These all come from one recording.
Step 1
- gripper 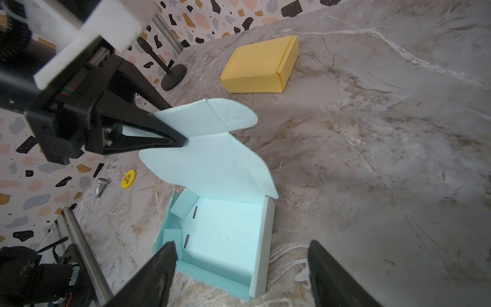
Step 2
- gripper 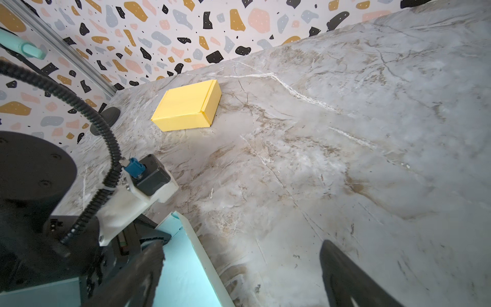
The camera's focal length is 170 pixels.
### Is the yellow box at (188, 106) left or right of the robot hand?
left

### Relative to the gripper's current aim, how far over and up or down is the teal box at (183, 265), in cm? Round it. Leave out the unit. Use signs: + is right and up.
-8, -16

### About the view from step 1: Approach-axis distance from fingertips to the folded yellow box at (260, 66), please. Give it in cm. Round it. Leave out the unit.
32

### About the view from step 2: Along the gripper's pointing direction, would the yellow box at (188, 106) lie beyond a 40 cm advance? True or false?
false

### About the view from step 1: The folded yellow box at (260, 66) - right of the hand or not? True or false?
true

